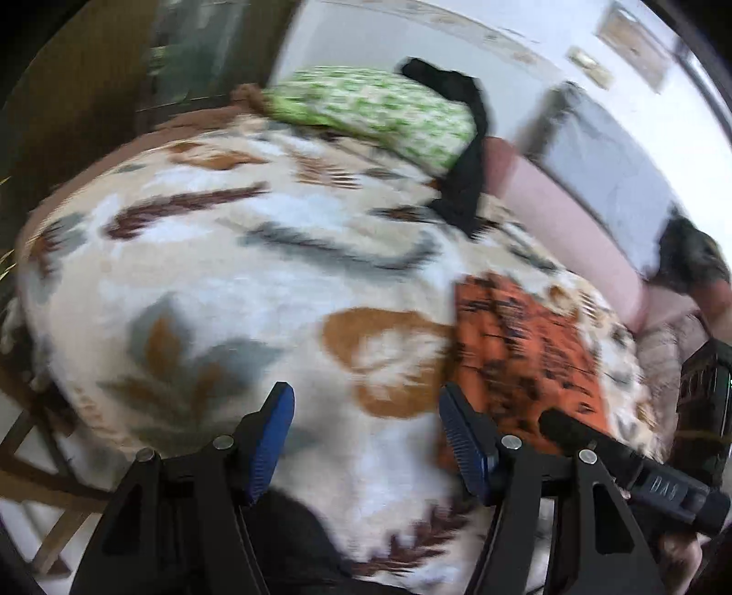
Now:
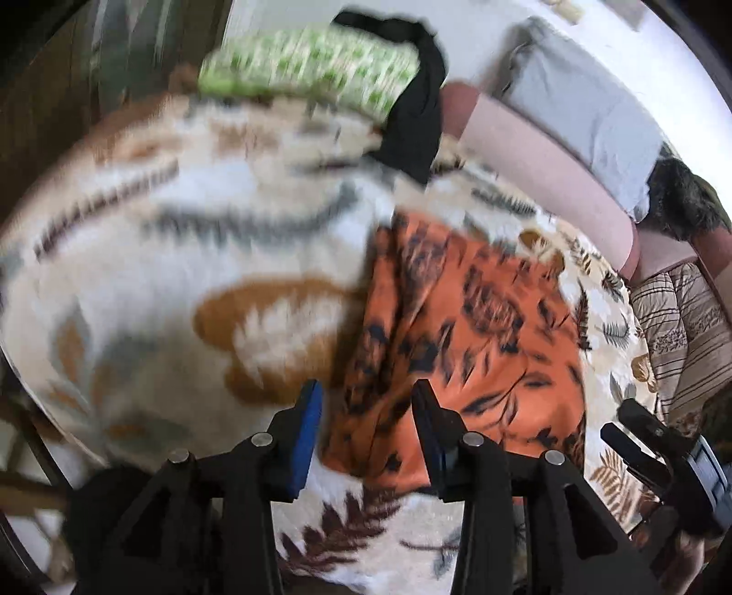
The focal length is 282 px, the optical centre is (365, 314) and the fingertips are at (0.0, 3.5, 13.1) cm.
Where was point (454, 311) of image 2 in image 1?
[537, 357]
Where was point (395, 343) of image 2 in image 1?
[509, 380]
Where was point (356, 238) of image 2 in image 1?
[442, 284]
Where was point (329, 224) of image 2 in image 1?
[415, 267]
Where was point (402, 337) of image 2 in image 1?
[514, 375]
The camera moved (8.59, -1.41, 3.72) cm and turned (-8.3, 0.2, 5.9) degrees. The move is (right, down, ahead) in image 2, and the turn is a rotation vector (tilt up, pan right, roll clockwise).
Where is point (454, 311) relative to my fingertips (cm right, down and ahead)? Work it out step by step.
Match in image 1: (537, 357)
Lens distortion: too large to triangulate
Depth ≈ 18.4 cm
Right of the camera ≈ 6.0 cm
Down from the camera ≈ -0.2 cm
From the fingertips = (right, down, depth) - fingertips = (6.0, -0.2, 18.4) - (0.0, 3.5, 13.1) = (6.0, -3.7, 5.3) cm
If I closed now, would that point be between the fingertips? no
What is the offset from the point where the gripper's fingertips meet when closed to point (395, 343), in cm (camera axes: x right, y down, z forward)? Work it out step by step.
Match in image 1: (509, 380)
Lens distortion: too large to triangulate
Depth ≈ 17.2 cm
Right of the camera = (x - centre x) × depth / focal length = (395 - 365) × 17.2 / 282 = 1.8 cm
Down from the camera = (y - centre y) × depth / focal length = (343 - 314) × 17.2 / 282 = 1.8 cm
From the fingertips = (right, down, depth) - fingertips = (1.8, 1.8, 17.2) - (0.0, 3.5, 13.1) = (1.8, -1.7, 4.1) cm
If I closed now, would that point be between the fingertips? no
